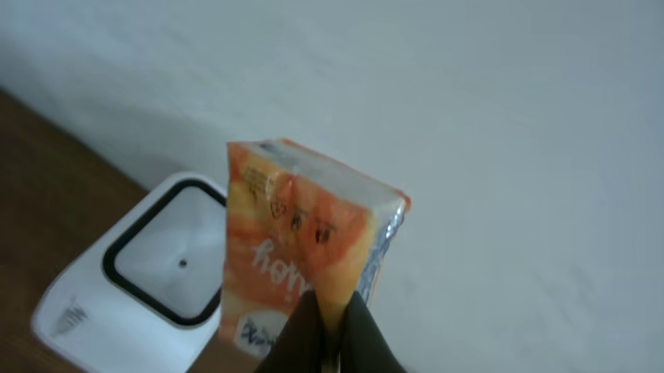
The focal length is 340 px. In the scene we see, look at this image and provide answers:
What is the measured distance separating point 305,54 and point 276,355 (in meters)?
0.21

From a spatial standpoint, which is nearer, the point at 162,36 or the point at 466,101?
the point at 466,101

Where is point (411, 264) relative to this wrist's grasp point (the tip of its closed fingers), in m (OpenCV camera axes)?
(0.073, 0.035, 0.202)

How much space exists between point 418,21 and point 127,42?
216 mm

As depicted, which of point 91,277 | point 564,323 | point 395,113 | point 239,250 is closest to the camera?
point 239,250

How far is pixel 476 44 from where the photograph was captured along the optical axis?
202 millimetres

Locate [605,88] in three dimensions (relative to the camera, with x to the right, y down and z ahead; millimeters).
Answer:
(164, -58, 198)

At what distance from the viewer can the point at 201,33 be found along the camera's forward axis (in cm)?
23.9

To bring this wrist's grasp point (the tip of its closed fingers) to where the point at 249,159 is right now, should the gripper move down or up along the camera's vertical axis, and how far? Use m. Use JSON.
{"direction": "up", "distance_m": 0.043}

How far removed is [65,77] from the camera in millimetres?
285

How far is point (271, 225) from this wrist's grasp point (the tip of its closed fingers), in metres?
0.03

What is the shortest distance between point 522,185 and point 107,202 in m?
0.33

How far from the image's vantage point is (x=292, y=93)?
245 millimetres

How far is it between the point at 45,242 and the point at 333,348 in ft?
0.85

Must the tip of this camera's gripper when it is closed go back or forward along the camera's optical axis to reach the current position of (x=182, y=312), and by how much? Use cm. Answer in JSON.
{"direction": "forward", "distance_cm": 10.7}

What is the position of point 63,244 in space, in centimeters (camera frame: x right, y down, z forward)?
(-19.5, 4.3, 24.5)

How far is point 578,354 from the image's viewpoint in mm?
302

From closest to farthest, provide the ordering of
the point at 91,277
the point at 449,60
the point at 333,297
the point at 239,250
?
the point at 333,297 → the point at 239,250 → the point at 91,277 → the point at 449,60

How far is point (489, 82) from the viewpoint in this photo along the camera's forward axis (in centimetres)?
21.1

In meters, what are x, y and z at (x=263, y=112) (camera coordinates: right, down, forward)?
(-0.051, -0.056, 0.258)

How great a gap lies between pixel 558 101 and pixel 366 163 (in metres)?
0.13

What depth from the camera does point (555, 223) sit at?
0.25m

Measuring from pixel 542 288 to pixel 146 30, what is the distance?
1.221ft

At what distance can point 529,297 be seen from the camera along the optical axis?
284 mm

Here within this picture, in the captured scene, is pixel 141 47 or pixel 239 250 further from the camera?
pixel 141 47

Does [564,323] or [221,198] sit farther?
[564,323]

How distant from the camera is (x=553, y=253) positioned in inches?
10.19
